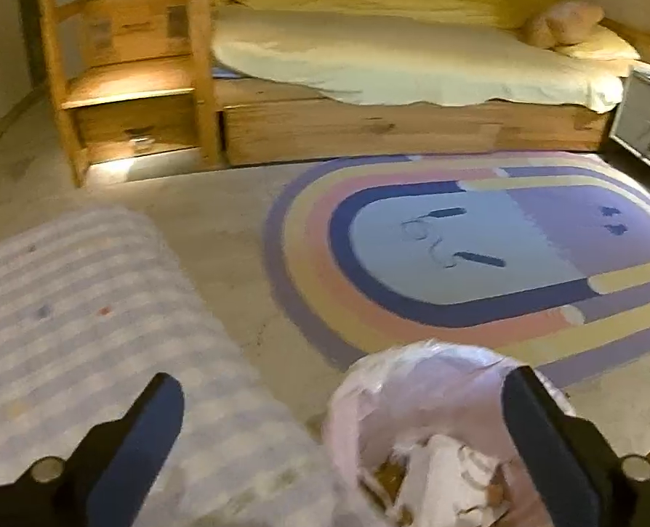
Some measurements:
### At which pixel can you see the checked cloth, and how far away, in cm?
(1, 351), 27.3 cm

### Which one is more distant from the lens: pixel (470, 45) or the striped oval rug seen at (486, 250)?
Pixel (470, 45)

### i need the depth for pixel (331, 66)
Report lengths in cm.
116.0 cm

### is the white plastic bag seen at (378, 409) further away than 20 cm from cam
Yes

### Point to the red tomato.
Not found

